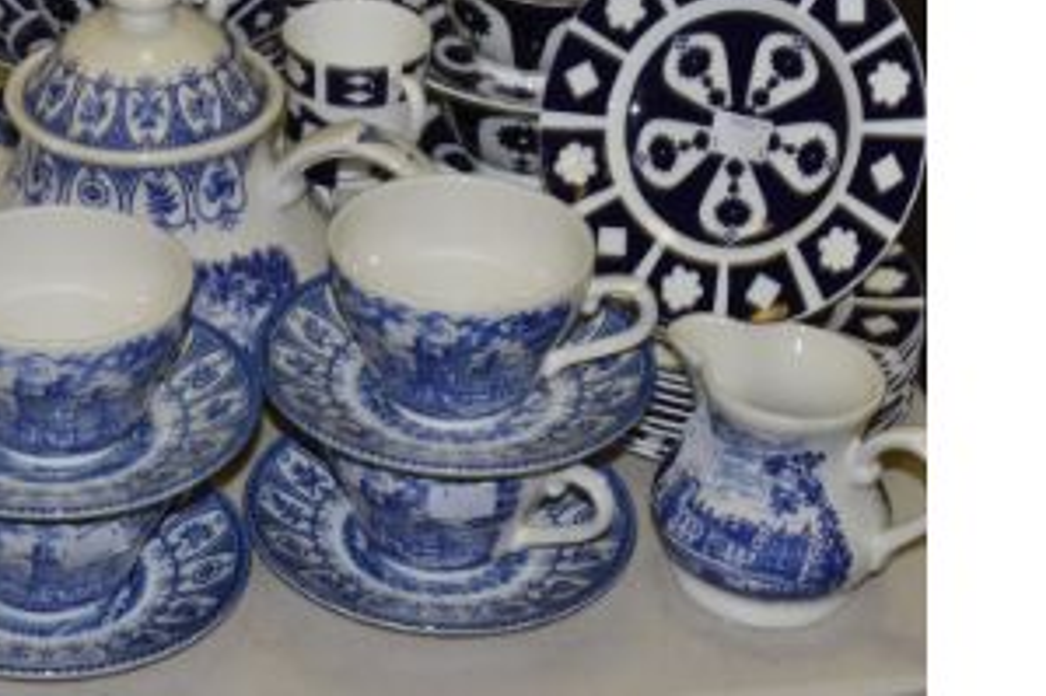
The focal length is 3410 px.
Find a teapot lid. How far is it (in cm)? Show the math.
Pixel: (145, 71)
Edges: (29, 78), (260, 71)
Size in pixels = √((260 − 29)² + (78 − 71)²) = 231 px
Real size ≈ 8.7 cm
Depth = focal length × real size / size in pixels = 3410 × 8.7 / 231 = 128.4 cm
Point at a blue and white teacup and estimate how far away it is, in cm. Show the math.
Pixel: (470, 292)
Edges: (330, 264), (652, 327)
Size in pixels = √((652 − 330)² + (327 − 264)²) = 328 px
Real size ≈ 12.0 cm
Depth = focal length × real size / size in pixels = 3410 × 12.0 / 328 = 124.8 cm
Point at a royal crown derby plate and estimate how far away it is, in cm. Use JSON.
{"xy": [739, 120], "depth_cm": 135.5}
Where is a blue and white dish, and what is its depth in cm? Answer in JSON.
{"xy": [50, 487], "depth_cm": 119.0}
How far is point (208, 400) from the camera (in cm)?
123.7
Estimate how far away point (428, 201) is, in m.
1.285
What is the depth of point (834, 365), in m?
1.277
